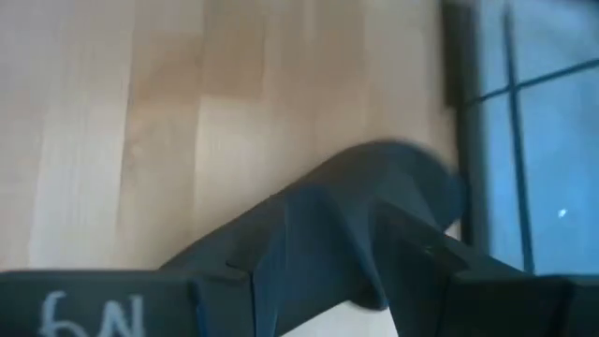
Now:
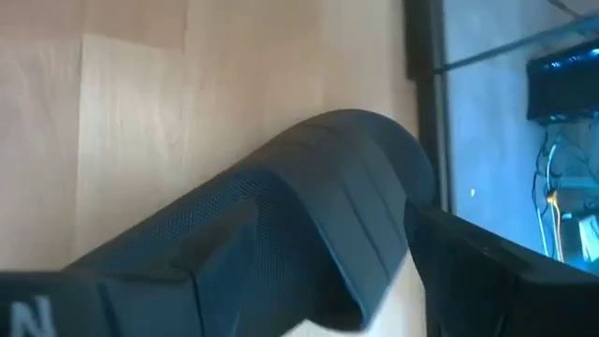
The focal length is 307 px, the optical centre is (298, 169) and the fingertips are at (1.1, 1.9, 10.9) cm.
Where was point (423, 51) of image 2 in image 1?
[462, 85]
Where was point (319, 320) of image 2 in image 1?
[356, 300]
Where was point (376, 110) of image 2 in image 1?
[413, 136]
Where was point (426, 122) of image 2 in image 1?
[463, 144]
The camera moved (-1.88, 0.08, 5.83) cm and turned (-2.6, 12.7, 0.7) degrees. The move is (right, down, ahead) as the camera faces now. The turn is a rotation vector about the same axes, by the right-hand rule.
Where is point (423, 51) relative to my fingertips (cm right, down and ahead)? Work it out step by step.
In image 1: (462, 85)
Lens distortion: small
Without the rotation = (462, 85) rotated by (2.6, -12.7, -0.7) degrees = (383, 76)
Shift in x = 383 − 423 = -40 px
Pixels from centre = 383 − 298 = 85 px
Depth = (focal length × move right − pixels from centre × move ahead) ÷ shift = (307 × (-1.88) − 85 × 5.83) ÷ (-40) = (-577.16 − 495.55) ÷ (-40) = -1072.71 ÷ (-40) = 26.8 cm
Right of the camera = (x − centre x) × depth ÷ focal length = (423 − 298) × 26.8 ÷ 307 = 10.9 cm
Down from the camera = (y − centre y) × depth ÷ focal length = (51 − 169) × 26.8 ÷ 307 = -10.3 cm
From the fingertips = (right, down, depth) − fingertips = (10.9, -10.3, 26.8) − (1.1, 1.9, 10.9) = (9.8, -12.2, 15.9) cm
Would closing now pinch that exact spot? no
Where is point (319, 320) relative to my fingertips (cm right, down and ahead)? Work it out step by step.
In image 1: (356, 300)
Lens distortion: small
Without the rotation = (356, 300) rotated by (2.6, -12.7, -0.7) degrees = (288, 281)
Shift in y = 281 − 320 = -39 px
Pixels from centre = 281 − 169 = 112 px
Depth = (focal length × move down − pixels from centre × move ahead) ÷ shift = (307 × 0.08 − 112 × 5.83) ÷ (-39) = (24.56 − 652.96) ÷ (-39) = -628.4 ÷ (-39) = 16.1 cm
Right of the camera = (x − centre x) × depth ÷ focal length = (319 − 298) × 16.1 ÷ 307 = 1.1 cm
Down from the camera = (y − centre y) × depth ÷ focal length = (320 − 169) × 16.1 ÷ 307 = 7.9 cm
From the fingertips = (right, down, depth) − fingertips = (1.1, 7.9, 16.1) − (1.1, 1.9, 10.9) = (0.0, 6.0, 5.2) cm
Would closing now pinch that exact spot? no
